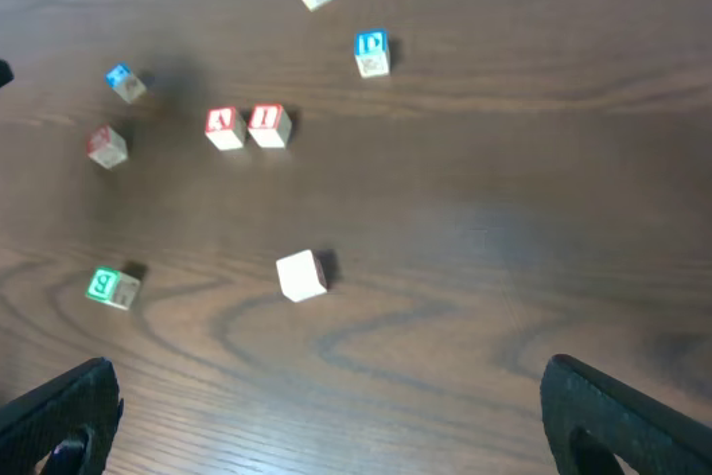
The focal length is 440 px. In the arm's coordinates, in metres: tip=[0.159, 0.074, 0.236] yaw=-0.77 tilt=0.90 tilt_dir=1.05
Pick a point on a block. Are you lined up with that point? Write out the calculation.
Block: pixel (298, 267)
Where the gripper would land if lowered vertically: (425, 420)
Gap right in the image ≈ -0.089 m
Gap up in the image ≈ 0.114 m
Image right, in the arm's axes = (cos(yaw), sin(yaw)) = (cos(-0.77), sin(-0.77)) = (0.718, -0.696)
Image up, in the arm's axes = (-sin(yaw), cos(yaw)) = (0.696, 0.718)
Move = gap right × image right + gap up × image up = -0.089 × (0.718, -0.696) + 0.114 × (0.696, 0.718) = (0.015, 0.144) m
Target = tip + move = (0.159, 0.074) + (0.015, 0.144) = (0.174, 0.218) m
Length of the move = √(0.015² + 0.144²) = 0.145 m
Lined up (within 0.02 m)? 0.145 ≥ 0.02, so no
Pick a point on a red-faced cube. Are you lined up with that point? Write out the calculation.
Red-faced cube: pixel (226, 125)
Where the gripper would land if lowered vertically: (425, 420)
Gap right in the image ≈ -0.169 m
Gap up in the image ≈ 0.271 m
Image right, in the arm's axes = (cos(yaw), sin(yaw)) = (cos(-0.77), sin(-0.77)) = (0.718, -0.696)
Image up, in the arm's axes = (-sin(yaw), cos(yaw)) = (0.696, 0.718)
Move = gap right × image right + gap up × image up = -0.169 × (0.718, -0.696) + 0.271 × (0.696, 0.718) = (0.067, 0.312) m
Target = tip + move = (0.159, 0.074) + (0.067, 0.312) = (0.226, 0.386) m
Length of the move = √(0.067² + 0.312²) = 0.319 m
Lined up (within 0.02 m)? 0.319 ≥ 0.02, so no
